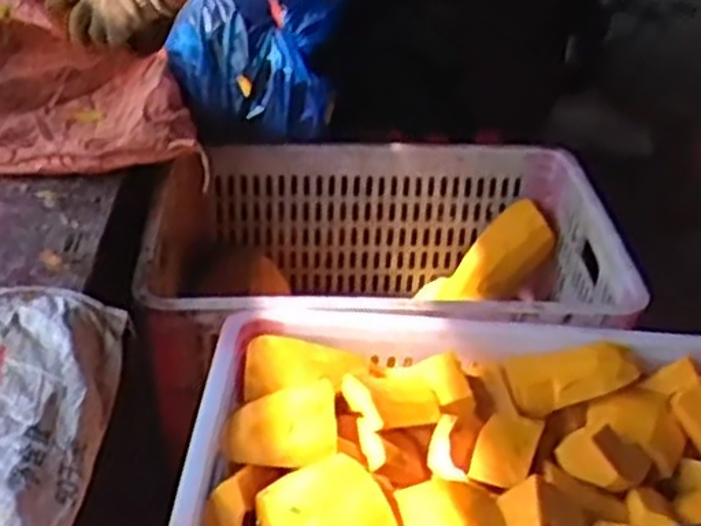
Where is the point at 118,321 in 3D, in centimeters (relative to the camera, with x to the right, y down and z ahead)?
(-20.5, 5.1, 81.5)

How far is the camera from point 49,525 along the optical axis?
0.62 m

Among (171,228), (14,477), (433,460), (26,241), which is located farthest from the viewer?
(171,228)

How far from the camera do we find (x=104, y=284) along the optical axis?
0.88m

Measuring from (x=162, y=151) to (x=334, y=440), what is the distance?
0.39 m

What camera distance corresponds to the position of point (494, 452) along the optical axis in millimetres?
754

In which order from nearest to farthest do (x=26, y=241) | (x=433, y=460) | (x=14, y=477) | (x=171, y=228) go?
(x=14, y=477), (x=433, y=460), (x=26, y=241), (x=171, y=228)

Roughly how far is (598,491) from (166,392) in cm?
42.1

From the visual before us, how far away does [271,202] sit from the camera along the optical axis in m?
1.20

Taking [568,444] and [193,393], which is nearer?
[568,444]

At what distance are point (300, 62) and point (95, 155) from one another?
271mm

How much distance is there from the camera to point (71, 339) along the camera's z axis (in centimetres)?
76.2

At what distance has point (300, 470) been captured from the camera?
2.350ft

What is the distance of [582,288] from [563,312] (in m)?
0.19

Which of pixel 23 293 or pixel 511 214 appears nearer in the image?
pixel 23 293

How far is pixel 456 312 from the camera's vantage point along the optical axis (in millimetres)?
887

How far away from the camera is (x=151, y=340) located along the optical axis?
89.8 centimetres

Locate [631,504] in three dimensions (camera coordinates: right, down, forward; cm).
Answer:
(22.5, 19.3, 74.1)

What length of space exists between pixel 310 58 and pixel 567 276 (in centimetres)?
41.2

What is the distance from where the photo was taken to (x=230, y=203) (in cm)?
119.1

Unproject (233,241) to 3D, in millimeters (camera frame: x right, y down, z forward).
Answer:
(-153, -28, 1207)

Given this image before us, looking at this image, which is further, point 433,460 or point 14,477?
point 433,460

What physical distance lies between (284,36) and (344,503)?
24.23 inches
